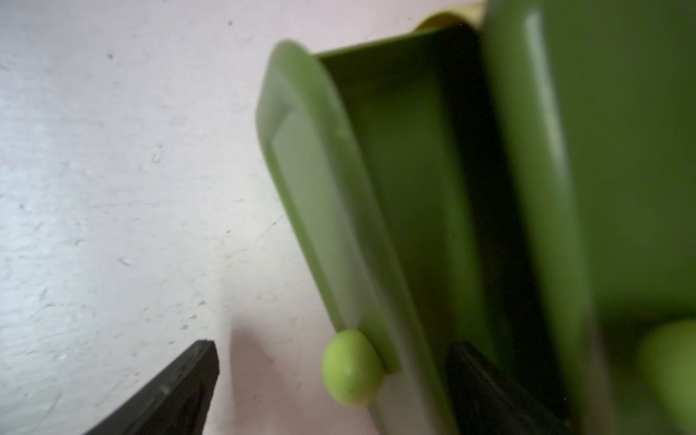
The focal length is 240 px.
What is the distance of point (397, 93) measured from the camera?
83 mm

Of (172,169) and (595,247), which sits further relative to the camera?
(172,169)

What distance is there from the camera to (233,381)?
11.5cm

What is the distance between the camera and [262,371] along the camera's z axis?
0.395 ft

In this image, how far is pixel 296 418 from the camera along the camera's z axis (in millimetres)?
127

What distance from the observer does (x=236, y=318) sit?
11.5 centimetres

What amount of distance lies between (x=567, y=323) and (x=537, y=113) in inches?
2.38

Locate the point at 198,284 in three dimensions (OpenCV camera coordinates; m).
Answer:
(-0.062, 0.028, 0.108)

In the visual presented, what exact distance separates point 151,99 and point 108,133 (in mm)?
21

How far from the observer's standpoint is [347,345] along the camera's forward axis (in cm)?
8.9

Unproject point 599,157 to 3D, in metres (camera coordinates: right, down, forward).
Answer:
(0.067, -0.014, 0.062)

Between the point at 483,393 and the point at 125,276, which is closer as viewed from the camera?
the point at 483,393

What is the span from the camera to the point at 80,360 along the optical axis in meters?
0.09

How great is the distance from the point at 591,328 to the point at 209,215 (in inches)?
5.55

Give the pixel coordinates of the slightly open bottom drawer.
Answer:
(309, 196)

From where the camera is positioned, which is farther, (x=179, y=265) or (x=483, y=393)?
(x=179, y=265)

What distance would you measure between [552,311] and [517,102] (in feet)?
0.20

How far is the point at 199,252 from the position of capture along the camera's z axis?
108 millimetres
